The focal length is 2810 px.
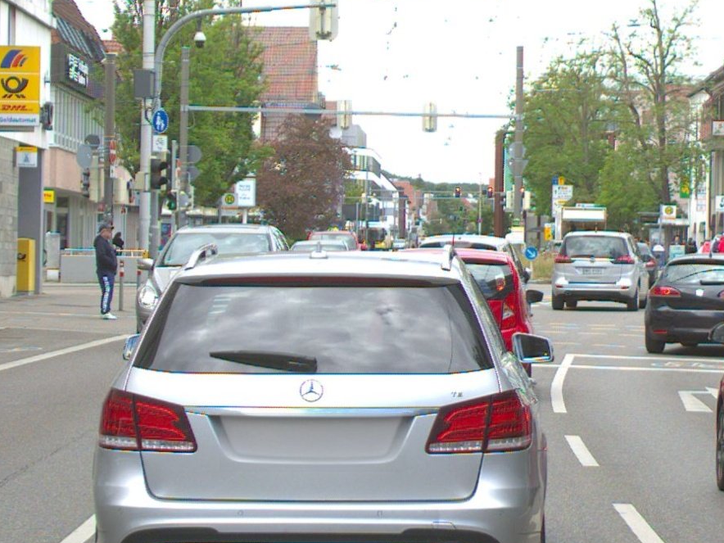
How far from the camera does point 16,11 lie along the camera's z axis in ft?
192

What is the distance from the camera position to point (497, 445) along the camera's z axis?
34.4 ft

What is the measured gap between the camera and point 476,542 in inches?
400

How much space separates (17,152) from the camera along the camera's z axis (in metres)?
58.1

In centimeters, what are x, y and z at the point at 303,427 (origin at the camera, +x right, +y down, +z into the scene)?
(-21, 57, 1026)

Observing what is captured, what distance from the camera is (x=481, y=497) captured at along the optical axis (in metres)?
10.3

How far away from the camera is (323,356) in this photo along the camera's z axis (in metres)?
10.3

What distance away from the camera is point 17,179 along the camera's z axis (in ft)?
191

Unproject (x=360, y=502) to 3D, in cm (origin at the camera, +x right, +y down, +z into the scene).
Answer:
(-1, 84, 1025)

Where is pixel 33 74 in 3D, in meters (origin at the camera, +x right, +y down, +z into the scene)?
(-6.65, -3.97, 57.02)

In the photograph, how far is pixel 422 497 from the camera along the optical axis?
10256 millimetres

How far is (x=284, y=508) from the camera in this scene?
1025cm
